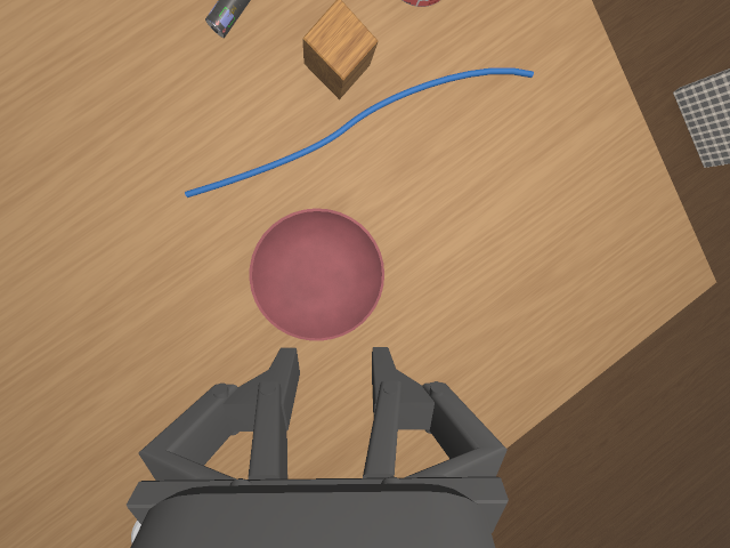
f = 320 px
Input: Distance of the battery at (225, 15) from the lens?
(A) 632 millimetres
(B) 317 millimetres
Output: B
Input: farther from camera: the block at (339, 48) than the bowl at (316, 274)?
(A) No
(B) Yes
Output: A
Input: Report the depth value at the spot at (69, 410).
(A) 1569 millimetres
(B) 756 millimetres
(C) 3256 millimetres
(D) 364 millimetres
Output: D
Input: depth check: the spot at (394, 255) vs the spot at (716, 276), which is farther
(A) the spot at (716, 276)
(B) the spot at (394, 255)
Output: A
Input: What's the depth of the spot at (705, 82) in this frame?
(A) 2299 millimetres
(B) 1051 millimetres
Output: B
